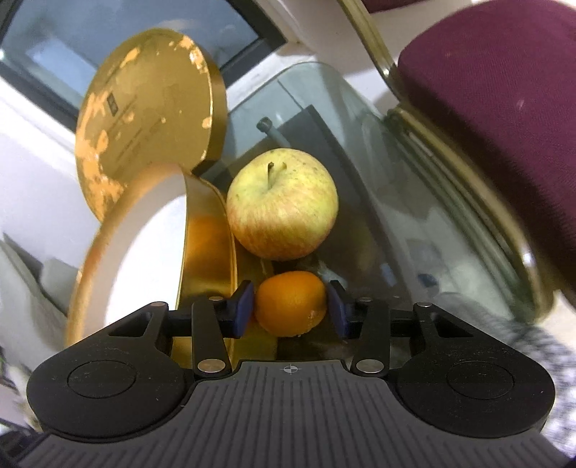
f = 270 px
Which side edge of the image, right or left, would the gold lid at (154,103) reach first if pushed sideways along the shortest route out?
Answer:
left
A lid slides in horizontally and hides the apple at (283,197) only after hiding the gold lid at (154,103). From which side of the image does it enter: left or right?
Answer:
left
To focus on the gold lid at (154,103) instead of the apple at (283,197), should a photographer set the lens farther or nearer?
Answer:
farther
Advising a photographer using on-camera flash on two matching objects: which risks being overexposed, the gold lid at (154,103) or the apple at (283,197)?
Answer:
the apple
